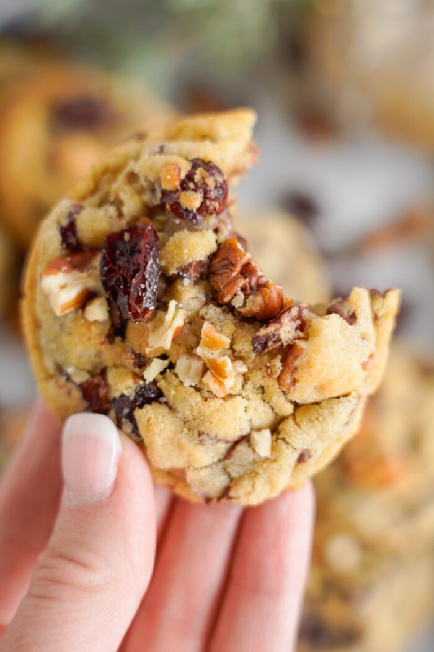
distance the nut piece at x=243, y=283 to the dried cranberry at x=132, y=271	1.9 cm
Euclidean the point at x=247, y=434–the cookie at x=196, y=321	2.2 cm
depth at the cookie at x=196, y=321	15.7 cm
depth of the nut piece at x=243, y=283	15.4 cm
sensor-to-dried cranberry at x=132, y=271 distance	15.2 cm
